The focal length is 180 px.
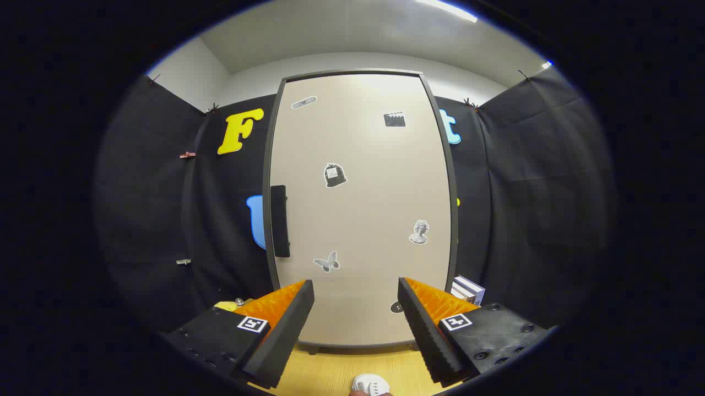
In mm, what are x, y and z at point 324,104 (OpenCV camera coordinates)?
(-70, -247, 324)

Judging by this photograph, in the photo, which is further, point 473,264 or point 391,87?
point 473,264

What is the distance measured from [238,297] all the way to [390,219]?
0.986m

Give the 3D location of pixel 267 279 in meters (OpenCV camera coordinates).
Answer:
(-0.441, 0.417, 0.741)

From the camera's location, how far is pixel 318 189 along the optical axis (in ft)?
1.035

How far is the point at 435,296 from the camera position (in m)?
0.104

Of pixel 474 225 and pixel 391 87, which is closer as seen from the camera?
pixel 391 87

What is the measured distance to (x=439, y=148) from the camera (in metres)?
0.310

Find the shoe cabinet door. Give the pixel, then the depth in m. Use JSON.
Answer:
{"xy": [361, 209], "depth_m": 0.312}

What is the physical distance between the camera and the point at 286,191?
0.317m

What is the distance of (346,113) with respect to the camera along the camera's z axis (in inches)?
12.65

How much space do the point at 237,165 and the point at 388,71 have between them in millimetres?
836

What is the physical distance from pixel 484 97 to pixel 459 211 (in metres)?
1.128

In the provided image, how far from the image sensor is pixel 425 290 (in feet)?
0.380

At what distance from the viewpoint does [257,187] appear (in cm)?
76.6

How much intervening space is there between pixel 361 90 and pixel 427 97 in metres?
0.151

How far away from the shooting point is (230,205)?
29.49 inches

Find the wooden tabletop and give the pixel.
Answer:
(330,374)
